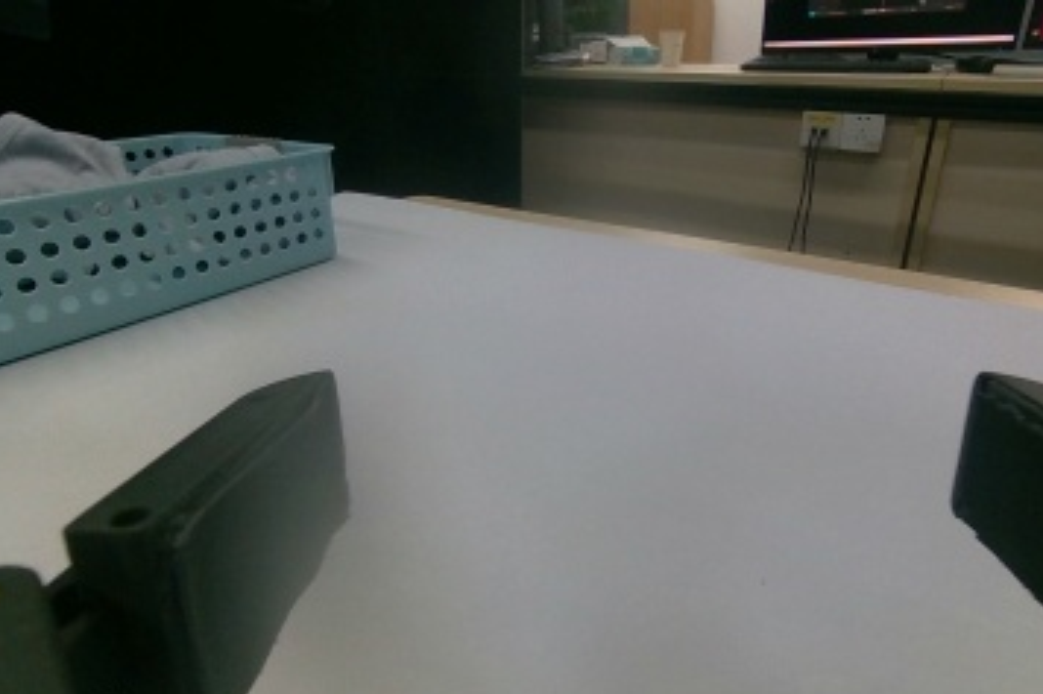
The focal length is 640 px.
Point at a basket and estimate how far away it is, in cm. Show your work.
Location: (98, 256)
Edges: (134, 184), (162, 312)
Size in pixels = sqrt((162 - 134)^2 + (312 - 184)^2) = 131 px
True size ≈ 7.8 cm
Depth = focal length * true size / size in pixels = 640 * 7.8 / 131 = 38.1 cm
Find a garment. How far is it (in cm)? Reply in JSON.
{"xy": [33, 159], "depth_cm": 40.7}
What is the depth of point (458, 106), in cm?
123.4
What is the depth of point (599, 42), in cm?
183.5
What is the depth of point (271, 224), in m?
0.44
